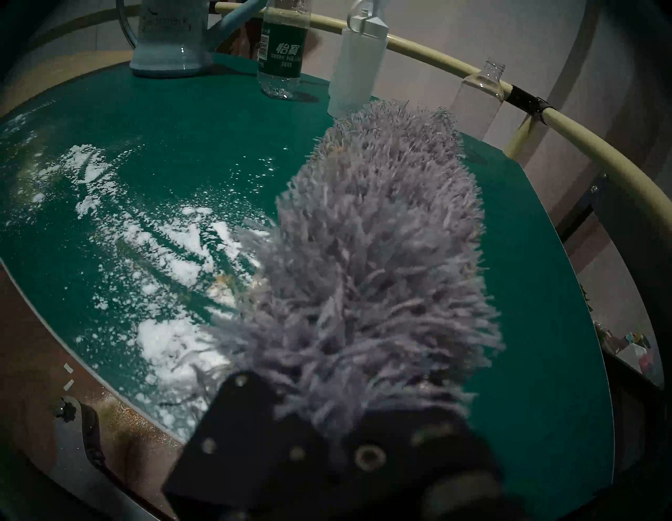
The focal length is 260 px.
Which is further into the scene, the powder seen at 174,255 or the spot at 216,374?
Answer: powder seen at 174,255
Does the gap between the lens and the spot at 523,234 exceed 60 centimeters?
Answer: no
For the spot at 101,350 and the spot at 372,398, which is farther from the camera?
Answer: spot at 101,350
